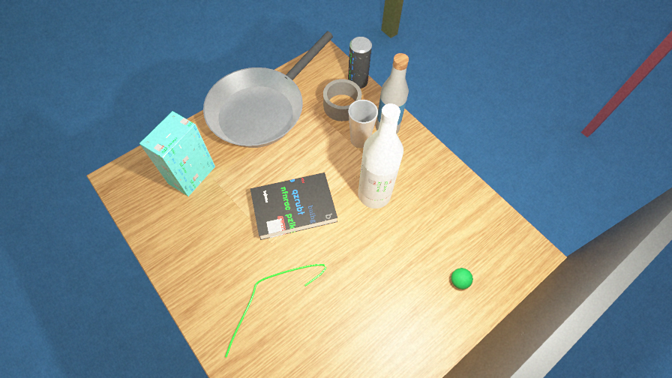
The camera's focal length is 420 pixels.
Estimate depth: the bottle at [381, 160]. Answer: Approx. 0.780 m.
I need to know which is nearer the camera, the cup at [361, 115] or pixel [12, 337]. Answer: The cup at [361, 115].
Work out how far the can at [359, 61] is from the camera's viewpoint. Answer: Approx. 1.019 m.
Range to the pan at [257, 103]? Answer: Approx. 1.081 m.
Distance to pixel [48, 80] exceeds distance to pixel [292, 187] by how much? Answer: Approx. 1.127 m.
